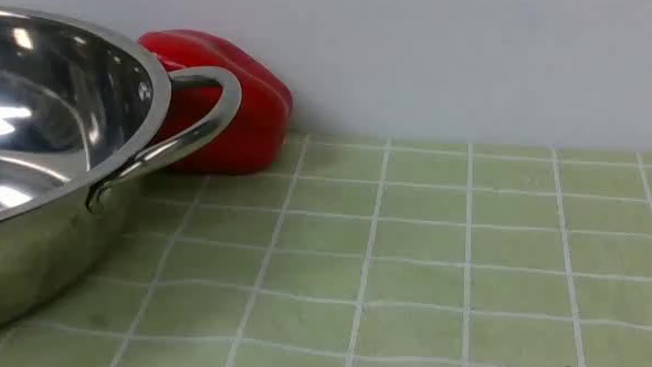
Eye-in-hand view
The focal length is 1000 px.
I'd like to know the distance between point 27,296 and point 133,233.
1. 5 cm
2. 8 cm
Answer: 2.
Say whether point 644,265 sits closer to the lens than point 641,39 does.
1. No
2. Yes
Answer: 2.
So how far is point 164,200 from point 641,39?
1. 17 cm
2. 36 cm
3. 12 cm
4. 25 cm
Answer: 4.
